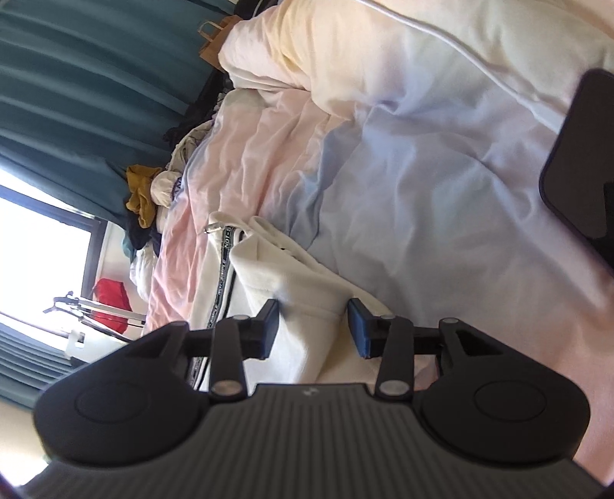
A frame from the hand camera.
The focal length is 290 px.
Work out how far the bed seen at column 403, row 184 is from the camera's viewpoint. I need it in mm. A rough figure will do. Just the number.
171
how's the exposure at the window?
blown out to white
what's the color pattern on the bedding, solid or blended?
blended soft pastel patches
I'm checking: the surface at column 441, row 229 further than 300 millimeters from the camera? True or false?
False.
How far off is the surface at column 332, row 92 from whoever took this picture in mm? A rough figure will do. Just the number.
233
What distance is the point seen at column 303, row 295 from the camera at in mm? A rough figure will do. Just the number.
137
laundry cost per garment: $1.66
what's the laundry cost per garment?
$1.66
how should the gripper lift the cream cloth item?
pinch a fold gently, lift slowly
